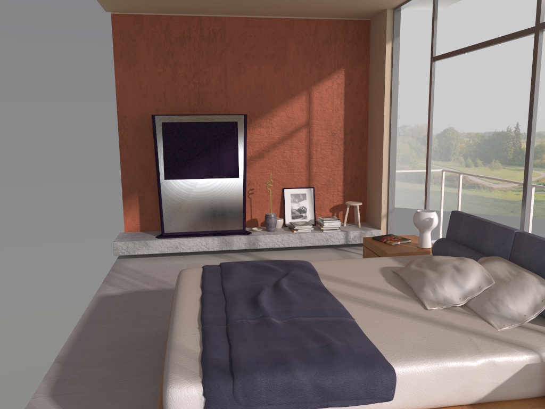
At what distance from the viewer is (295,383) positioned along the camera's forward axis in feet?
6.92

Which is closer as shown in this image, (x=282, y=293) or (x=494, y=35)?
(x=282, y=293)

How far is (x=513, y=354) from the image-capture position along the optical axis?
233 centimetres

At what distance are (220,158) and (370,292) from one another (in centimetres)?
345

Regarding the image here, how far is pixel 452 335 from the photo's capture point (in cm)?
253

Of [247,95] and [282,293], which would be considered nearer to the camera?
[282,293]

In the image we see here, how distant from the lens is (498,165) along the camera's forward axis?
68.8 feet

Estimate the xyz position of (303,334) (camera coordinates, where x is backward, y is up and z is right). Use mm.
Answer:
(-2480, -684, 161)

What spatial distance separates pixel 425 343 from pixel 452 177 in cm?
2111

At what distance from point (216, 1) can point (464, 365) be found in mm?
4878

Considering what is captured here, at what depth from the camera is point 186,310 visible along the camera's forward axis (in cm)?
292

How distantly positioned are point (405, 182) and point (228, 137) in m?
18.5

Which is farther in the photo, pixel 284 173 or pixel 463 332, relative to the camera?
pixel 284 173

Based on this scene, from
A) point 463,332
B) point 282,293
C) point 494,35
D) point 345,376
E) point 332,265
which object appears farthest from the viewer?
point 494,35

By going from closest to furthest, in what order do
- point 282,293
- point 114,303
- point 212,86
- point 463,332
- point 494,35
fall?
1. point 463,332
2. point 282,293
3. point 114,303
4. point 212,86
5. point 494,35

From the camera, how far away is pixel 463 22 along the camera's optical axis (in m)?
20.8

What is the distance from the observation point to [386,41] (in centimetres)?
609

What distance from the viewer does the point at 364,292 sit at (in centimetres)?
320

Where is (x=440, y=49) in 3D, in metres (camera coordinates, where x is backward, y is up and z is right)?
(-21.48, 7.06, 7.67)

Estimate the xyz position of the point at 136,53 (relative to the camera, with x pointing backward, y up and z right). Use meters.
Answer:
(-6.19, 1.98, -1.78)

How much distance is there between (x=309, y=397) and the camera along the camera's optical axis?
6.98 feet

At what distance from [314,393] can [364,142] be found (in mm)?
5172

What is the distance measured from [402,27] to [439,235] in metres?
18.2
